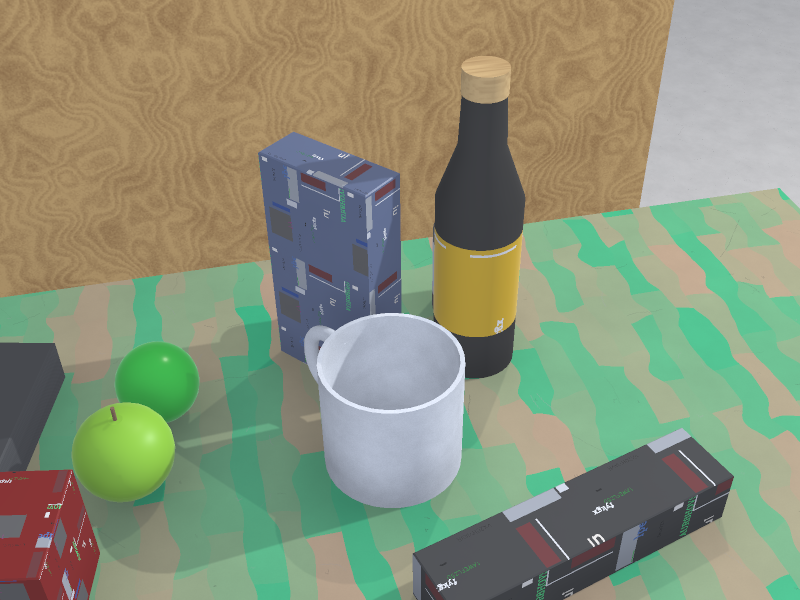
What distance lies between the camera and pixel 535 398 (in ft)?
2.28

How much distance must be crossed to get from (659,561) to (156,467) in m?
0.31

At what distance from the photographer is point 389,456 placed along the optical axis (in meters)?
0.59

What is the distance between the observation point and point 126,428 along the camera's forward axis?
1.962 ft

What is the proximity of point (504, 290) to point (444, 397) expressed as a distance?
0.12m

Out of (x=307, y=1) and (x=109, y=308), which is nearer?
(x=109, y=308)

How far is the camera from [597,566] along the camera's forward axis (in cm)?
56.3

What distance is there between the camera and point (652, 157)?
226.0cm

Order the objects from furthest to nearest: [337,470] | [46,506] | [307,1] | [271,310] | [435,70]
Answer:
[435,70], [307,1], [271,310], [337,470], [46,506]

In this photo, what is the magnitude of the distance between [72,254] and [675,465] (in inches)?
29.79

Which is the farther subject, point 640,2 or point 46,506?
point 640,2

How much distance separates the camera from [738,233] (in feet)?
2.79

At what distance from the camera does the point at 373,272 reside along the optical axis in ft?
2.06

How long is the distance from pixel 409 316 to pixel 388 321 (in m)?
0.01

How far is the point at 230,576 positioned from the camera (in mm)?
581

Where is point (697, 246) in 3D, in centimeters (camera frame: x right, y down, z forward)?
(25.5, -4.6, 83.6)

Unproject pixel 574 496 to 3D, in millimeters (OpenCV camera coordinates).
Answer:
(103, 116, 575)

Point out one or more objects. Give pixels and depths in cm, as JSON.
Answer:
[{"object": "box", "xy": [580, 527], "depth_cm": 55.7}, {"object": "bottle", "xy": [480, 224], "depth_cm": 62.6}]
